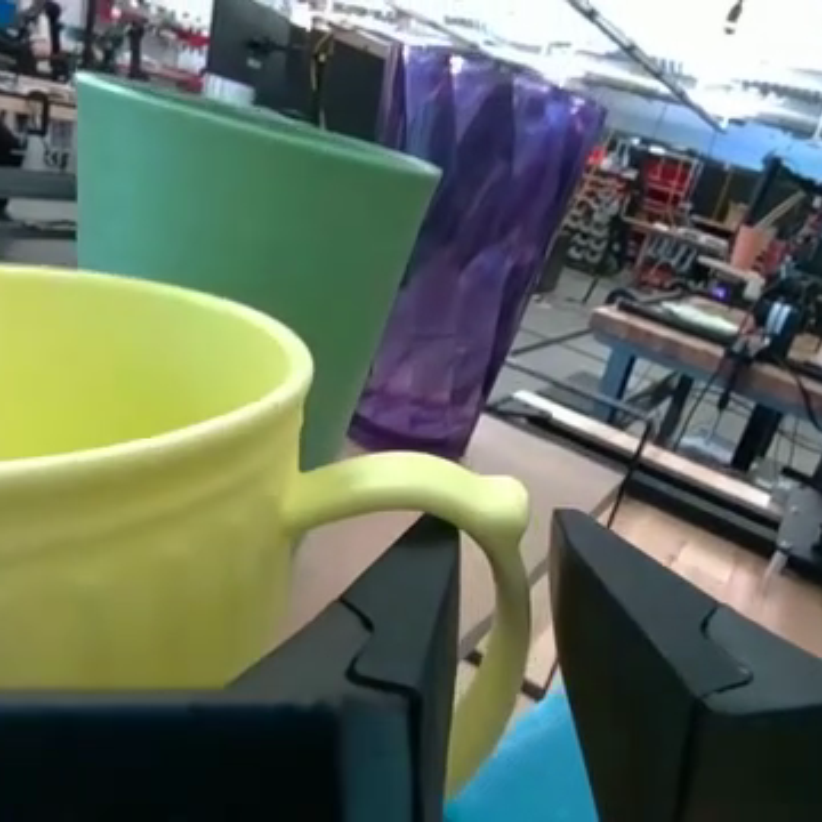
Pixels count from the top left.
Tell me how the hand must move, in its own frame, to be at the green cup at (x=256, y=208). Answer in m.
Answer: Using the gripper's own axes, the move from the fingertips to the green cup at (x=256, y=208) is 0.048 metres left, 0.044 metres up and 0.055 metres forward.
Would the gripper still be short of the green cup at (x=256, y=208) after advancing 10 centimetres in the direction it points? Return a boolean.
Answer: false
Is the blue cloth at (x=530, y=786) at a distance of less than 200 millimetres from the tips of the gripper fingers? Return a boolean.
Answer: false
